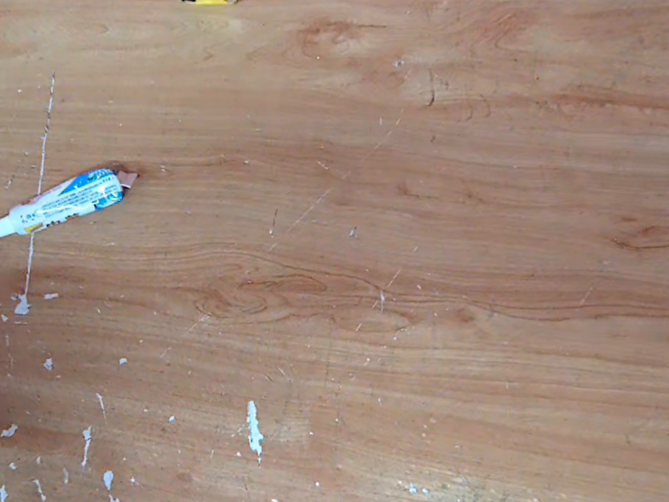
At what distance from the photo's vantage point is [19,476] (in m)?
0.311

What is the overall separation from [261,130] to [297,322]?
0.424 ft

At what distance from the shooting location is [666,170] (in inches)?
14.85

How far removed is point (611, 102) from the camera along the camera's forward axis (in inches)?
15.56

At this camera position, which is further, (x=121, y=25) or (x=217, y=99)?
(x=121, y=25)

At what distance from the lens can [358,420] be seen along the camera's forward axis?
1.064 feet

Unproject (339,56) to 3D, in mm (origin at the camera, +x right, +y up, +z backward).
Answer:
(-1, 124, -413)

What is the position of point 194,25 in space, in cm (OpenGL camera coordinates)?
(-10.7, 15.5, -42.8)

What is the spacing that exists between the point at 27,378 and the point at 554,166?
34.8cm

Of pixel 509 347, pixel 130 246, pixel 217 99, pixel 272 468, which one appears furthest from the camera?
pixel 217 99

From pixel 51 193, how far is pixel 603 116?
352 millimetres

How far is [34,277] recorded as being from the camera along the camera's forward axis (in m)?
0.357

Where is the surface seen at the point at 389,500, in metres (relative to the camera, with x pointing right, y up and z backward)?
(0.027, -0.125, -0.309)

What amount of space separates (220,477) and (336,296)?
121 mm

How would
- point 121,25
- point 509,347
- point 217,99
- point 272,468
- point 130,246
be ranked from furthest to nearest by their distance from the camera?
point 121,25, point 217,99, point 130,246, point 509,347, point 272,468

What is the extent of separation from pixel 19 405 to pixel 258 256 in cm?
17.5

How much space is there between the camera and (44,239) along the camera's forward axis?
0.366 meters

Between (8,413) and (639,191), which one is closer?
(8,413)

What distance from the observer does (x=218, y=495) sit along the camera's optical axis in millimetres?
308

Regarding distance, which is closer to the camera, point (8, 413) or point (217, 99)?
point (8, 413)

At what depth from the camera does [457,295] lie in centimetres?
35.0

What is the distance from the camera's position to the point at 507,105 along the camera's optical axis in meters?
0.396

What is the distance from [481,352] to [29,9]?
0.414 meters
